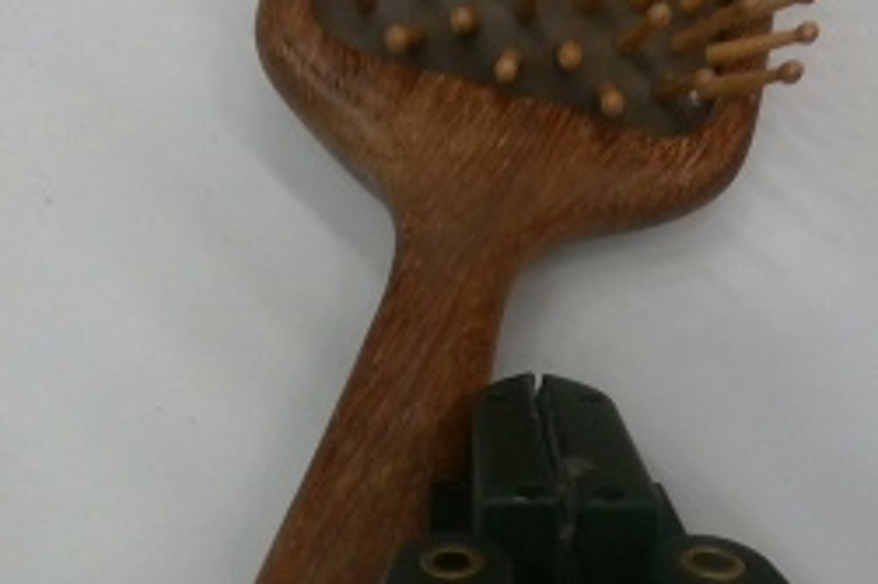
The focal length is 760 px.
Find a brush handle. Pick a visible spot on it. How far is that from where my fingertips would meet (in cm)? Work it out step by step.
Where the fingertips would meet: at (520, 445), depth ≈ 11.2 cm
Brush handle: at (393, 445), depth ≈ 8.7 cm
Ahead = object depth − fingertip depth = 8.7 − 11.2 = -2.5 cm
Right of the fingertips ≈ -1.6 cm
Down from the fingertips ≈ -0.1 cm
Straight-line distance = √(ahead² + right² + down²) = √((-2.5)² + (-1.6)² + (-0.1)²) = 3.0 cm
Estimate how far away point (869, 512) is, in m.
0.12
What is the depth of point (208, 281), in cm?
11.6
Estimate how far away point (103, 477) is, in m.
0.10
